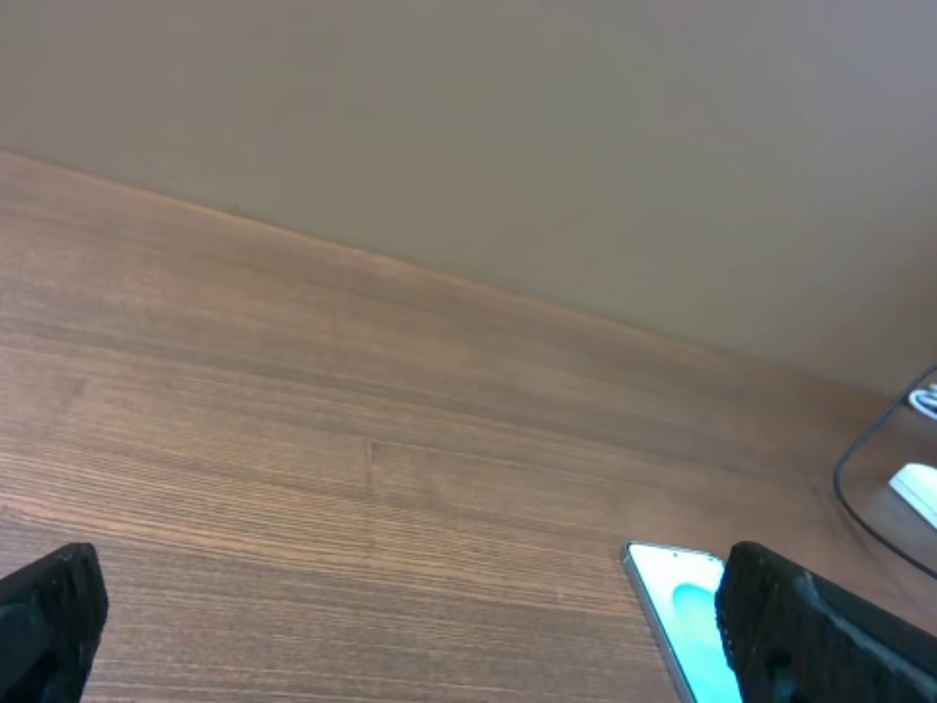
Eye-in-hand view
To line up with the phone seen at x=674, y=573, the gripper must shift right.
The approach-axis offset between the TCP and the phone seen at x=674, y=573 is 0.20 m.
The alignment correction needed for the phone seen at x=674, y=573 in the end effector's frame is 0.15 m to the right and 0.20 m down.
